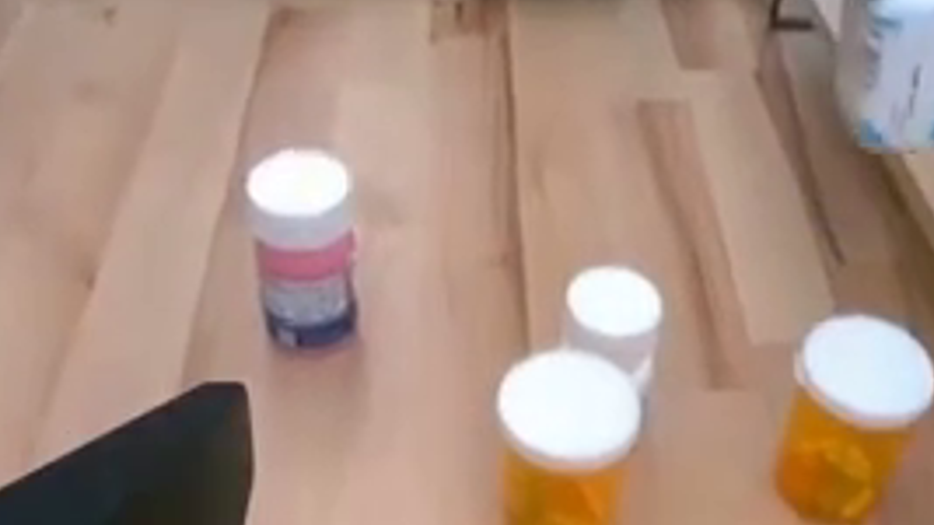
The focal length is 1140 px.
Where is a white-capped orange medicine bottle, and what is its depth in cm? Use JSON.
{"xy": [862, 397], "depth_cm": 37.2}
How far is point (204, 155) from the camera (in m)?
0.55
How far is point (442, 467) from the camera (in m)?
0.42
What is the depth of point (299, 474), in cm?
41.8
